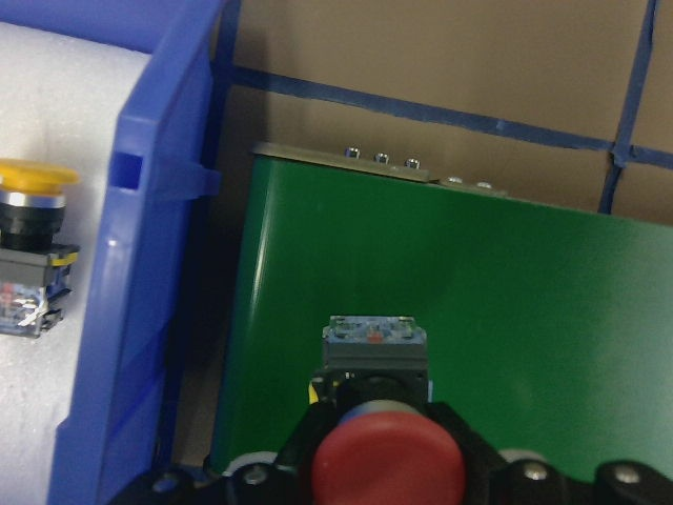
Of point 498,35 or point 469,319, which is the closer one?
point 469,319

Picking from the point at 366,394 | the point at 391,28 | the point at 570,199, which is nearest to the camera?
the point at 366,394

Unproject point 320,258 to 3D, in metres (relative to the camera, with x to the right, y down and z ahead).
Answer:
(-0.009, 0.002, 0.220)

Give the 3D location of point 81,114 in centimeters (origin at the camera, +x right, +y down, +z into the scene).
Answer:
(-12.9, -7.0, 24.3)

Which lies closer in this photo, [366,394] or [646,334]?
[366,394]

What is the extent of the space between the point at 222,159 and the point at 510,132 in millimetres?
171

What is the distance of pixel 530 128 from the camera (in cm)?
29.4

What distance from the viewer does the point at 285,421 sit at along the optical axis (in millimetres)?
227

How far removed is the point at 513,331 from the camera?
0.234 metres

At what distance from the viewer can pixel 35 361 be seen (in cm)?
25.3

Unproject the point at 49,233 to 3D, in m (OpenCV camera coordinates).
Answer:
(-0.134, -0.010, 0.225)

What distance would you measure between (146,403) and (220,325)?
5.8 centimetres

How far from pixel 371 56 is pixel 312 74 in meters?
0.036

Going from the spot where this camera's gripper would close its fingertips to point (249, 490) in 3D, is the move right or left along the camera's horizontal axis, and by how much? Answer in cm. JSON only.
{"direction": "left", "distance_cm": 3.2}

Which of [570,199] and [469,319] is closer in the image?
[469,319]

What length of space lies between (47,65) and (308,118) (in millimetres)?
134

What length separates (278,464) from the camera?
0.115 m

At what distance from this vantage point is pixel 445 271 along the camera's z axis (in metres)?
0.227

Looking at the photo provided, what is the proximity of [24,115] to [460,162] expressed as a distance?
23.4cm

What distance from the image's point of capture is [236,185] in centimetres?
28.1

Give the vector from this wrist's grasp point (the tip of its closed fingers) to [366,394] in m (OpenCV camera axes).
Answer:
(-0.005, -0.017, -0.020)

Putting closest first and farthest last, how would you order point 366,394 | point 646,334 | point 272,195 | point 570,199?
point 366,394
point 272,195
point 646,334
point 570,199

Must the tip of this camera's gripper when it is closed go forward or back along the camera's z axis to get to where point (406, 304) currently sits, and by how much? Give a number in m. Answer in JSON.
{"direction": "forward", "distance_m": 0.067}

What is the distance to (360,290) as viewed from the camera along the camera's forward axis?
224 millimetres

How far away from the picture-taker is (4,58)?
9.36 inches

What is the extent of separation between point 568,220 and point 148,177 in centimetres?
18.5

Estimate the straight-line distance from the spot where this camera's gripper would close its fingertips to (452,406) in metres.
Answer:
0.087
